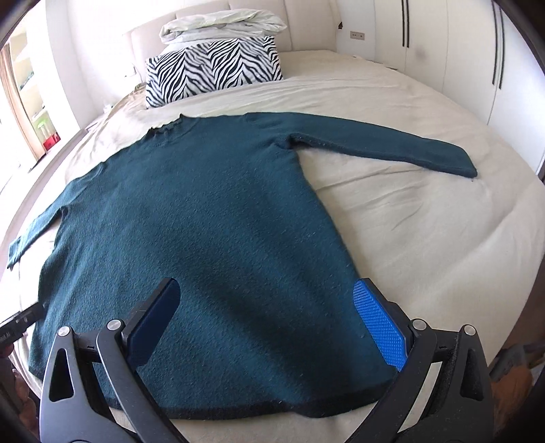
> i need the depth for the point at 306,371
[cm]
It's 12.8 cm away.
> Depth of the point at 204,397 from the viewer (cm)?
Estimated at 12.0 cm.
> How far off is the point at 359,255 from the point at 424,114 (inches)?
About 24.0 in apart.
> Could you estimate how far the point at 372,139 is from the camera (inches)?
Maybe 11.8 in.
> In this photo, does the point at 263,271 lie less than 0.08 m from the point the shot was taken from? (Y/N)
N
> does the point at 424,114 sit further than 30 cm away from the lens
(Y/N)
Y
